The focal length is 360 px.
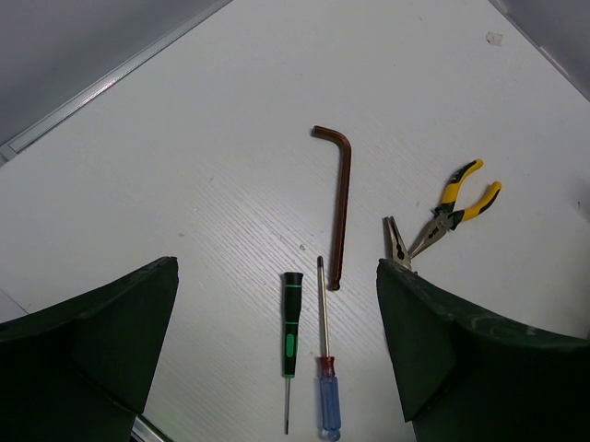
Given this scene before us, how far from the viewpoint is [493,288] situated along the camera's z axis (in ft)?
1.395

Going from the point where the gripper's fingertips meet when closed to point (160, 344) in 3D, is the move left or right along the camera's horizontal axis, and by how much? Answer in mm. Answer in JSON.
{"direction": "left", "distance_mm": 41}

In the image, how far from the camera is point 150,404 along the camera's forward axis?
30.7cm

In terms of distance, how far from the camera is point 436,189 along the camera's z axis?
43.5 cm

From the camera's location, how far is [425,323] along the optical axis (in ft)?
0.313

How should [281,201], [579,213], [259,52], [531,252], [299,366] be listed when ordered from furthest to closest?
[579,213], [531,252], [259,52], [281,201], [299,366]

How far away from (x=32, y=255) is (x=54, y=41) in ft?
0.648

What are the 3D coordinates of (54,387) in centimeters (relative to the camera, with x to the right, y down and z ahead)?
(-4.8, 3.3, 7.3)

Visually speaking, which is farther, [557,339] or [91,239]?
[91,239]

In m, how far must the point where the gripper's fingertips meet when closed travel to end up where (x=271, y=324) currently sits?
0.214

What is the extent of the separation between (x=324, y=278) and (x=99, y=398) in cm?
29.5

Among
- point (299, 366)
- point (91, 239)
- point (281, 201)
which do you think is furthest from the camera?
point (281, 201)

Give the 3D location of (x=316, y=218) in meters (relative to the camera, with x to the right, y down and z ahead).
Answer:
(0.030, -0.006, 0.385)

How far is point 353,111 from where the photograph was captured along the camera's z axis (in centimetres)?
42.8

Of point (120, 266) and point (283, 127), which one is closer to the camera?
point (120, 266)

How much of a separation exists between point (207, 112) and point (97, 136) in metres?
0.110

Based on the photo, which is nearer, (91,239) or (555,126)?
(91,239)

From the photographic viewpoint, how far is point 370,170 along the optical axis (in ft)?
1.365

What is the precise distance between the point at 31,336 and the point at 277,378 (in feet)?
0.985

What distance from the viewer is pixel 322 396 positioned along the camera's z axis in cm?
33.9

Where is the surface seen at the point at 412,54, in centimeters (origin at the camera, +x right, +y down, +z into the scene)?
(16.4, -22.4, 47.4)

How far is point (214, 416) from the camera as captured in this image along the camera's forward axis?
0.317m

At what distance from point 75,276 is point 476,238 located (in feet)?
1.417

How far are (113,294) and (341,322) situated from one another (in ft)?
0.974

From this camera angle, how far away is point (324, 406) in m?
0.336

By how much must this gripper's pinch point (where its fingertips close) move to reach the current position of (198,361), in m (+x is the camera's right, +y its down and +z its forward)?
(-0.075, 0.107, 0.175)

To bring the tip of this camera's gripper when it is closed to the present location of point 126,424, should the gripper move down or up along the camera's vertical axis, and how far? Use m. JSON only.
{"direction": "down", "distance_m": 0.042}
